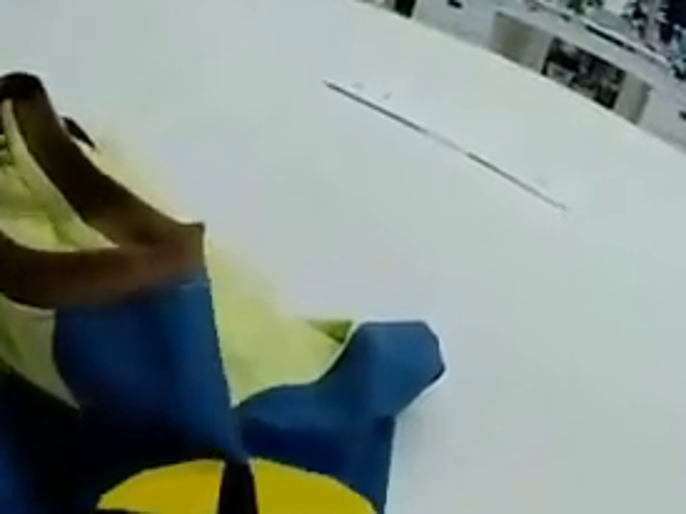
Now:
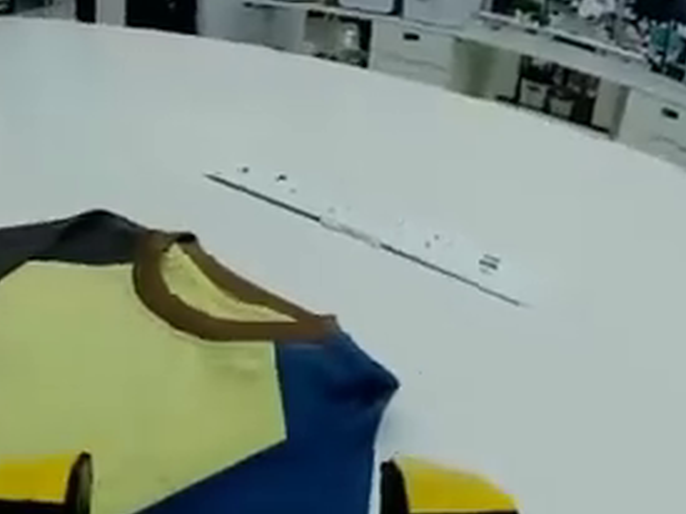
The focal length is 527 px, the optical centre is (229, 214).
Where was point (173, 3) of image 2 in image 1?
out of view
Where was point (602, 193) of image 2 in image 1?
[624, 157]
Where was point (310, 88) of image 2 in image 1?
[386, 33]
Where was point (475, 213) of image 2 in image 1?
[530, 147]
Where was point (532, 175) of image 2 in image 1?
[570, 132]
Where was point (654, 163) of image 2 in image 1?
[669, 151]
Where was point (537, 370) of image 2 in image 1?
[582, 249]
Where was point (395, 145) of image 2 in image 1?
[464, 89]
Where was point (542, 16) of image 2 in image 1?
[577, 5]
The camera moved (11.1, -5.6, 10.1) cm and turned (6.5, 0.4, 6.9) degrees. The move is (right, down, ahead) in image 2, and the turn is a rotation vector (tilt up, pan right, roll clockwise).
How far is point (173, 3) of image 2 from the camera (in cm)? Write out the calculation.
Same point in image 1: out of view, so can't triangulate
Depth by eye: about 256.9 cm
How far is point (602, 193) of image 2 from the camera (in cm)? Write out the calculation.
Same point in image 1: (624, 157)
Lens distortion: too large to triangulate
Depth by eye: about 50.8 cm
